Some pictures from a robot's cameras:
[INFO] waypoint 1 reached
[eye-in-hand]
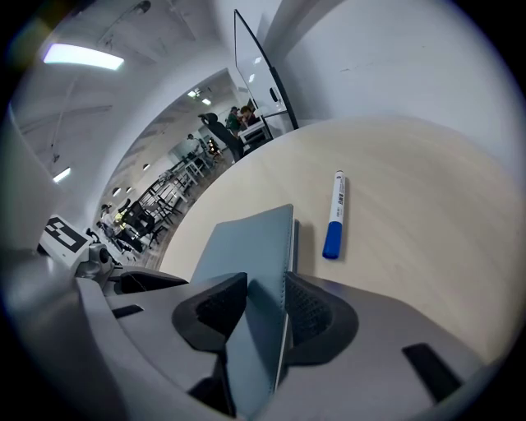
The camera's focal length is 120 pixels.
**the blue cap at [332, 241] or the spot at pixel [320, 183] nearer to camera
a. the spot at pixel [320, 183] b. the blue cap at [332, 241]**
b

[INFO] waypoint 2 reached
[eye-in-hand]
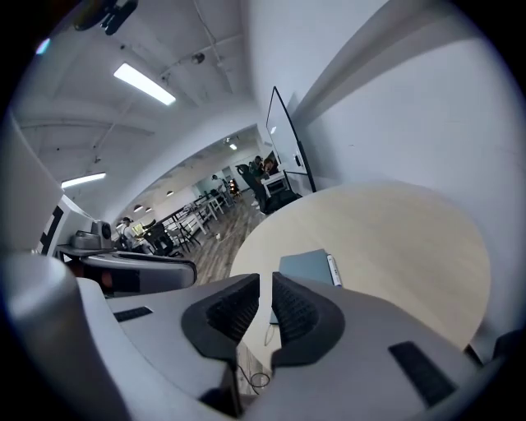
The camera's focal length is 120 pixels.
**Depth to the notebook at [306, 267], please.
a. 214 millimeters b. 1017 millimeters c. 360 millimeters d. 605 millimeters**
c

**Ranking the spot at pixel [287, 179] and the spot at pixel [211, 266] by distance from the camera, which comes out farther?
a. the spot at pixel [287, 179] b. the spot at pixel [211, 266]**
a

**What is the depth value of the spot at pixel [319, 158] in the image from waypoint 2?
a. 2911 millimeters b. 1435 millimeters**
b

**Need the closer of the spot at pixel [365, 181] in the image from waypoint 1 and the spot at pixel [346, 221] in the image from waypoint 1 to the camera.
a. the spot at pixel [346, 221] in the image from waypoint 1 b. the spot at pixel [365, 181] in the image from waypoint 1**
a

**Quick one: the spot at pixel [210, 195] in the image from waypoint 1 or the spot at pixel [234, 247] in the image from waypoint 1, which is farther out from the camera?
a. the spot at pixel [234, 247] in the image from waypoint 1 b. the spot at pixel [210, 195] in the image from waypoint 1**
b

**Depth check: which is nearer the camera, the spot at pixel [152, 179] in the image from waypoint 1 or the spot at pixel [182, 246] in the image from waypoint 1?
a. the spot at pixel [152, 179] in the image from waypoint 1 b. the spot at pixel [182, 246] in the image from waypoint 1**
b

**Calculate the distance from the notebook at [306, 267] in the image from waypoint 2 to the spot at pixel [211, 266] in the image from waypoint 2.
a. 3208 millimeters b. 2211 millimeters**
b

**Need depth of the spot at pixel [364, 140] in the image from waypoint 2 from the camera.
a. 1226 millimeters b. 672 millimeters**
b

